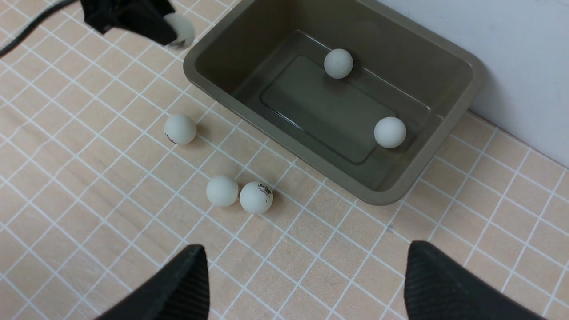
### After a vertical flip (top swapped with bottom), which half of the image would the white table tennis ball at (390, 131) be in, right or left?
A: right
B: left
A

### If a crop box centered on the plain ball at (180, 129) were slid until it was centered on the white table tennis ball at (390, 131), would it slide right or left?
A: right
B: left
A

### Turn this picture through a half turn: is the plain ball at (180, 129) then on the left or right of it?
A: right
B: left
A

